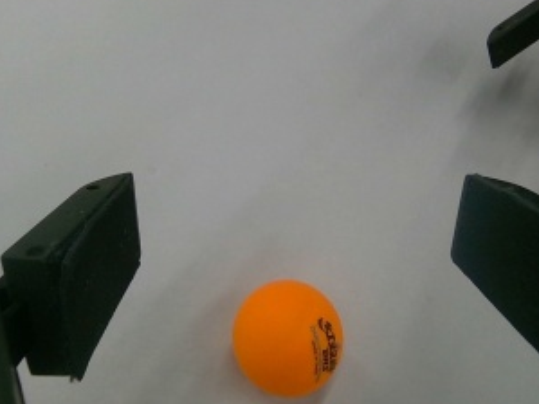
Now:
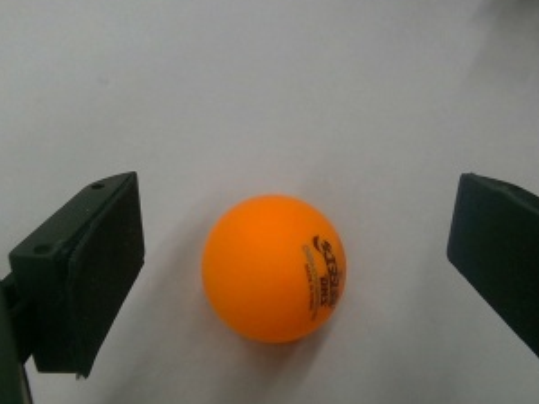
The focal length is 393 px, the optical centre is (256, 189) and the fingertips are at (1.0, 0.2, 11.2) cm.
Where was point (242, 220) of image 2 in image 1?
[264, 301]
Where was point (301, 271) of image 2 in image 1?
[308, 344]
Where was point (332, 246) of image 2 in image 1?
[333, 324]
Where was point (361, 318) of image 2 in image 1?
[356, 377]
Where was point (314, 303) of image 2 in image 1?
[318, 370]
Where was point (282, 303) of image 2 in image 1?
[291, 365]
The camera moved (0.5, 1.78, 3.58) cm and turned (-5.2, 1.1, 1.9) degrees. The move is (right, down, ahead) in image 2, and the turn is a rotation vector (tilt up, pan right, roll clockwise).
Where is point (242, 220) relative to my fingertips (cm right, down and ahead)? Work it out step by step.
Match in image 1: (264, 301)
Lens distortion: small
Corrected for the turn = (264, 301) rotated by (5.2, -1.1, -1.9) degrees = (259, 263)
Disparity in y = 263 - 220 = 43 px
Pixels from centre = 263 - 189 = 74 px
Depth = (focal length · move down - pixels from centre · move ahead) / disparity = (393 · 1.78 - 74 · 3.58) / 43 = (699.54 - 264.92) / 43 = 434.62 / 43 = 10.1 cm
Right of the camera = (x - centre x) · depth / focal length = (242 - 256) · 10.1 / 393 = -0.4 cm
Down from the camera = (y - centre y) · depth / focal length = (220 - 189) · 10.1 / 393 = 0.8 cm
Offset = (right, down, depth) - fingertips = (-0.4, 0.8, 10.1) - (1.0, 0.2, 11.2) = (-1.4, 0.6, -1.1) cm
Is that point where the fingertips would close? yes
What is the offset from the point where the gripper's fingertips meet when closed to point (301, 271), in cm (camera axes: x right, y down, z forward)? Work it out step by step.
Match in image 1: (308, 344)
Lens distortion: small
Corrected for the turn = (308, 344) rotated by (5.2, -1.1, -1.9) degrees = (303, 302)
Disparity in y = 302 - 271 = 31 px
Pixels from centre = 302 - 189 = 113 px
Depth = (focal length · move down - pixels from centre · move ahead) / disparity = (393 · 1.78 - 113 · 3.58) / 31 = (699.54 - 404.54) / 31 = 295 / 31 = 9.5 cm
Right of the camera = (x - centre x) · depth / focal length = (301 - 256) · 9.5 / 393 = 1.1 cm
Down from the camera = (y - centre y) · depth / focal length = (271 - 189) · 9.5 / 393 = 2.0 cm
Offset = (right, down, depth) - fingertips = (1.1, 2.0, 9.5) - (1.0, 0.2, 11.2) = (0.1, 1.8, -1.7) cm
Is that point where the fingertips would close? maybe
